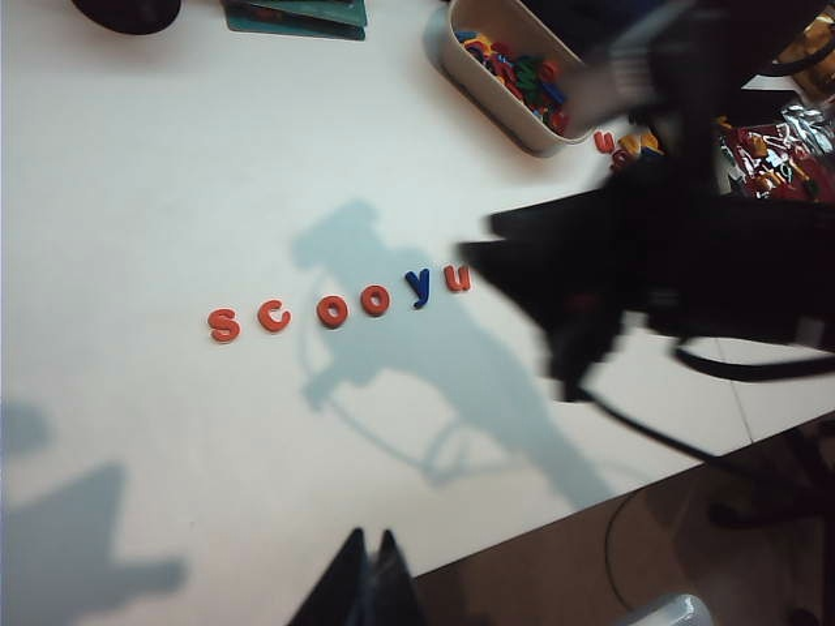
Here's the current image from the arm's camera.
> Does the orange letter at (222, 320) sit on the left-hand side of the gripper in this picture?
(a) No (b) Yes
(b) Yes
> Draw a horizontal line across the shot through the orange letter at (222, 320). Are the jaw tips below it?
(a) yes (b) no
(a) yes
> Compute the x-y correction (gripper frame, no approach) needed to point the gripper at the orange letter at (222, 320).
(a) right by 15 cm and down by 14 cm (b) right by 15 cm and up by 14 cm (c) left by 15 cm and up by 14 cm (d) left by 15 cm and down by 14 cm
(d) left by 15 cm and down by 14 cm
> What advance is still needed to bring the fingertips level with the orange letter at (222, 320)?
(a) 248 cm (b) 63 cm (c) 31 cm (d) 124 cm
(c) 31 cm
